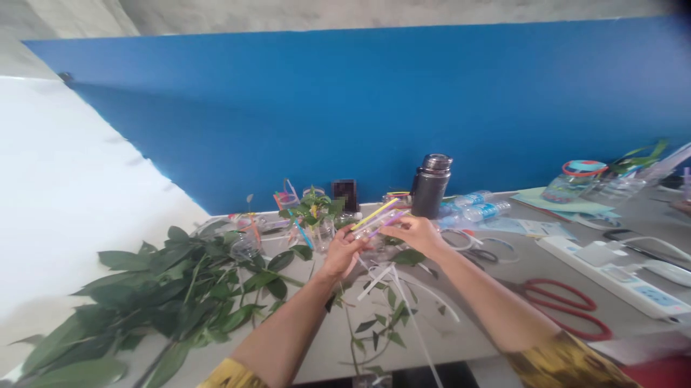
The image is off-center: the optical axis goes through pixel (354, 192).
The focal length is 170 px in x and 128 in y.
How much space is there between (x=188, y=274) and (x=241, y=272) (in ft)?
0.334

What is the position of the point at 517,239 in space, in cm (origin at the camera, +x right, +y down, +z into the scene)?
(44.1, 16.8, 46.2)

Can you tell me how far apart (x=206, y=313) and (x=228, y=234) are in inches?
7.68

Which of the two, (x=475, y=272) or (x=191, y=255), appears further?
(x=191, y=255)

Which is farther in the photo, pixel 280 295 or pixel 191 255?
pixel 191 255

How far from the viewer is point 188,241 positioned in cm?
44.2

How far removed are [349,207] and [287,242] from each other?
23.6 centimetres

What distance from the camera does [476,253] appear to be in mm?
416

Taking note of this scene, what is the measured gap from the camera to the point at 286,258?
424 mm

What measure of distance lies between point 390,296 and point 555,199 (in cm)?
74.8

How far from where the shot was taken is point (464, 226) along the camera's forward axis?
52.0cm

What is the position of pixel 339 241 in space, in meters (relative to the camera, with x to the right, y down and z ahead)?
(-0.034, 0.143, 0.374)

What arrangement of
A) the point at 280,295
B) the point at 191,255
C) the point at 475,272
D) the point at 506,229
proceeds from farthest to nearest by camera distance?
the point at 506,229, the point at 191,255, the point at 280,295, the point at 475,272

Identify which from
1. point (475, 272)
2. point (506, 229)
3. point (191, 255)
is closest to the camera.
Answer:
point (475, 272)

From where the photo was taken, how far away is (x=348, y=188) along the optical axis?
0.570m

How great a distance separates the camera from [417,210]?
0.564 metres

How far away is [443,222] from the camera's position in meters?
0.507

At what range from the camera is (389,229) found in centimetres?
33.0

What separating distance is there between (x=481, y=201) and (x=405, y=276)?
1.398ft

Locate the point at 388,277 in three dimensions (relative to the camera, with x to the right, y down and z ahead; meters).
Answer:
(0.071, 0.244, 0.369)

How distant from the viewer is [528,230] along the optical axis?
48.6cm

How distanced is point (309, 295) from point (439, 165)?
0.465 metres
